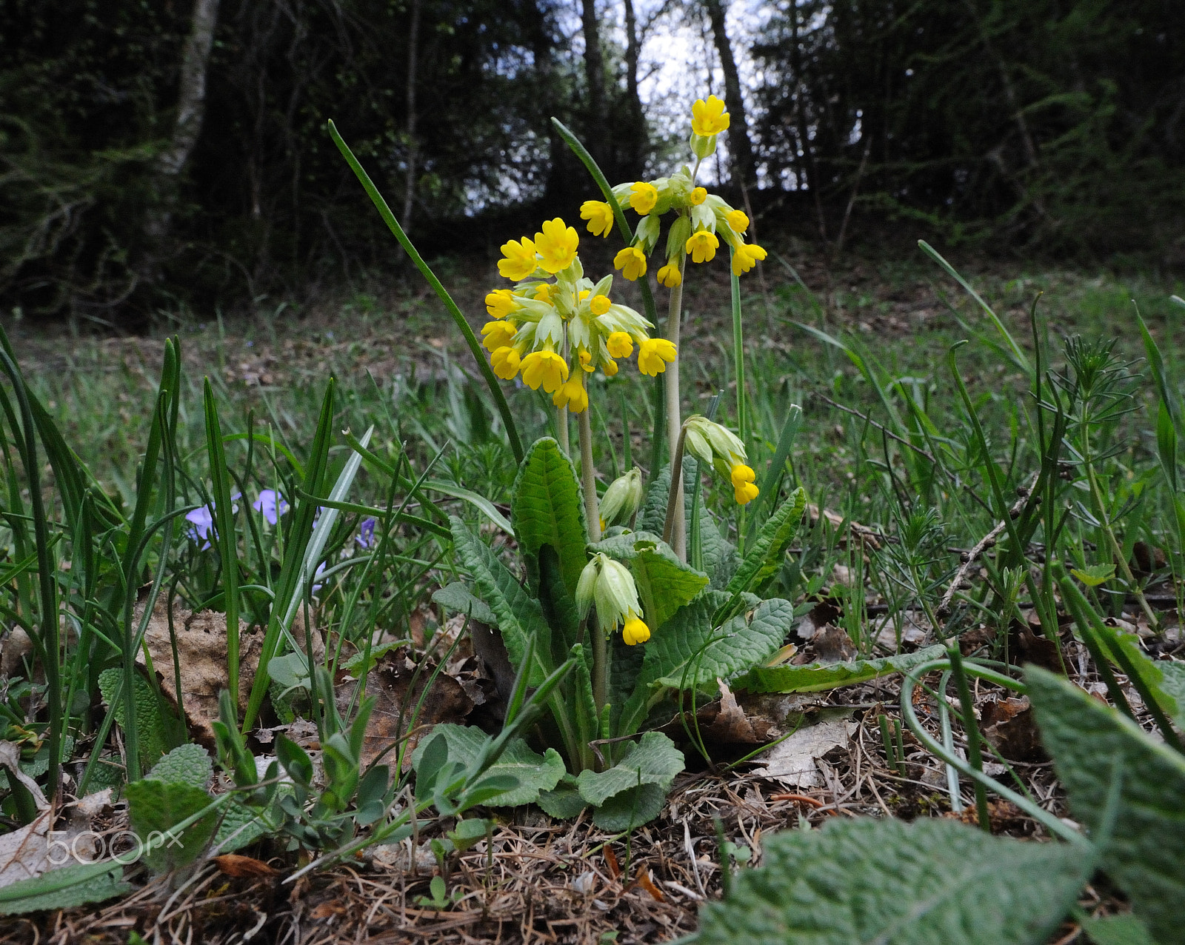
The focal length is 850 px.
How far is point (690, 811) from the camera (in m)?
0.22
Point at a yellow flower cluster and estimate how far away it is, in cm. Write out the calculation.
Location: (564, 318)
Endpoints: (507, 241), (607, 375)
Size in pixels = √((607 - 507)² + (375 - 241)²) = 167 px
Real size ≈ 4.5 cm
Distance = focal length × real size / size in pixels = 850 × 4.5 / 167 = 22.9 cm
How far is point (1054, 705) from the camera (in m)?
0.15
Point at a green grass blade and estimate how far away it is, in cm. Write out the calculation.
Location: (295, 552)
Endpoints: (249, 729), (335, 381)
Size in pixels = √((335 - 249)² + (729 - 381)²) = 358 px
Real size ≈ 9.7 cm
Distance = focal length × real size / size in pixels = 850 × 9.7 / 358 = 23.0 cm
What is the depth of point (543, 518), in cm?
23.5
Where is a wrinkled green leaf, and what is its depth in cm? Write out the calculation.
Location: (831, 673)
Endpoints: (734, 685), (942, 656)
Size in pixels = √((942 - 734)² + (685 - 656)²) = 210 px
Real size ≈ 5.8 cm
Distance = focal length × real size / size in pixels = 850 × 5.8 / 210 = 23.5 cm
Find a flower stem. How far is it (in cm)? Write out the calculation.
Location: (594, 538)
Endpoints: (582, 372), (598, 718)
Size in pixels = √((598 - 582)² + (718 - 372)²) = 346 px
Real size ≈ 9.7 cm
Distance = focal length × real size / size in pixels = 850 × 9.7 / 346 = 23.8 cm
